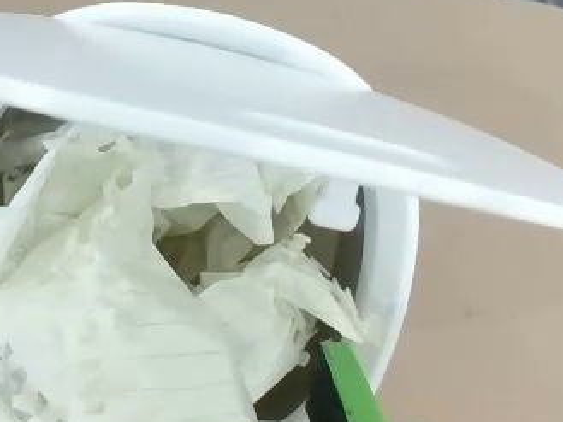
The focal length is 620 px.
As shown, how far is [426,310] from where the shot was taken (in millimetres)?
327

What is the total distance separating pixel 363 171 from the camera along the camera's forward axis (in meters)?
0.09

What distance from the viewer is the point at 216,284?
0.516ft

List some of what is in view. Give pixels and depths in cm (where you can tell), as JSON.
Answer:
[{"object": "tilted lid", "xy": [243, 120]}, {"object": "paper", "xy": [132, 301], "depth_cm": 13.1}]

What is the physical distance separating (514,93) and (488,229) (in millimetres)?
78

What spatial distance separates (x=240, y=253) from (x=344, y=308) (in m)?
0.03

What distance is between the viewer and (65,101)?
3.31 inches

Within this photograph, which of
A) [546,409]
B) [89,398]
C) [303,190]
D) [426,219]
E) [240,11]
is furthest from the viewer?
[546,409]

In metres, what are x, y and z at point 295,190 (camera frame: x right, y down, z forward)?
(0.004, -0.005, 0.159)

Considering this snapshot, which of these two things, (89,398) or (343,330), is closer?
(89,398)

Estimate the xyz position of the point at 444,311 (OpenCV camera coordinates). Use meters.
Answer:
(0.090, 0.054, 0.330)

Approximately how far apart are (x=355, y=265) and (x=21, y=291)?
91 mm

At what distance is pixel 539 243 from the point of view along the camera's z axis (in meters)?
0.34

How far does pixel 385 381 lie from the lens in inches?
12.78

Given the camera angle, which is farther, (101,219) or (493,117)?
(493,117)

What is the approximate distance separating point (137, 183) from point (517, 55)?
0.27 meters

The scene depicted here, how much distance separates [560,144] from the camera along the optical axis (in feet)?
1.13

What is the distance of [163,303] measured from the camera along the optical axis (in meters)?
0.13
